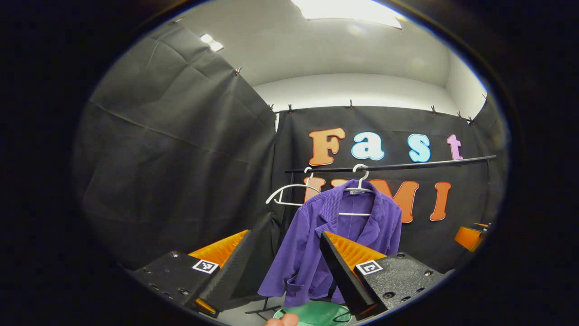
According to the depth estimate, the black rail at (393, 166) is 37 cm from the camera.
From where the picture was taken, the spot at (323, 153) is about 104 cm away.
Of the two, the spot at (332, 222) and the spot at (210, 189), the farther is the spot at (210, 189).
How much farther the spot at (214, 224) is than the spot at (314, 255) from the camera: 25 cm.
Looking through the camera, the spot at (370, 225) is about 38 cm away.
